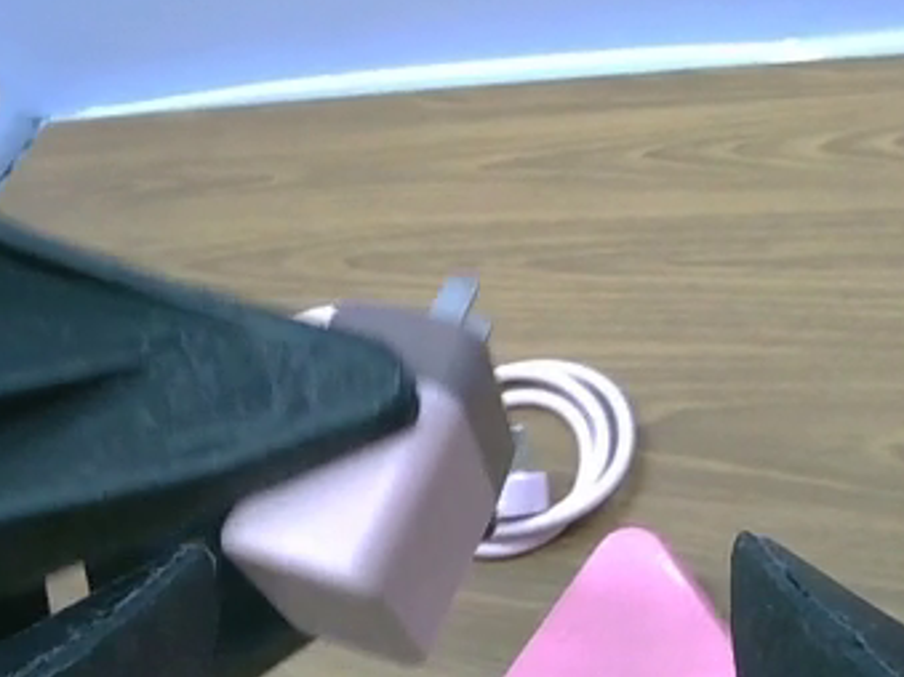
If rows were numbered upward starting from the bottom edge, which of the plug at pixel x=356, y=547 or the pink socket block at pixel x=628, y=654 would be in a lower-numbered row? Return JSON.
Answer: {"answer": "the pink socket block"}
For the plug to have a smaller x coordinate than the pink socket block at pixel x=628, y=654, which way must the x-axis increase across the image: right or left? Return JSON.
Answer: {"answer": "right"}
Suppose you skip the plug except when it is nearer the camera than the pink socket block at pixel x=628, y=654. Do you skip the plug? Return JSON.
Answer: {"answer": "no"}
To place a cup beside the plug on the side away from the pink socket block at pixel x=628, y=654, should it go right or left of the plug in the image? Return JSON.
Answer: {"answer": "left"}
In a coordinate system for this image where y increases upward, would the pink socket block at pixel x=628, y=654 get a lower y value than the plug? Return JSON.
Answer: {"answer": "yes"}
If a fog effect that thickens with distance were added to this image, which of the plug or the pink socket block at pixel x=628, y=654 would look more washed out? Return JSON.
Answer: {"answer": "the pink socket block"}
